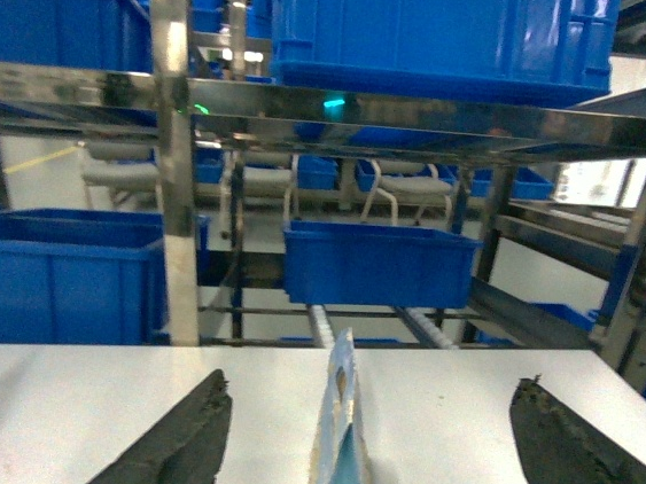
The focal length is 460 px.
Q1. What advance is still needed to bring the fingertips level with the bag at pixel (339, 455)? (Unit: metres) Round it.
A1. Approximately 0.15 m.

Q2. how far left right up down to get on the bag at pixel (339, 455)
(Unit: metres) Round it.
A2. Roughly 0.00 m left and 0.21 m down.

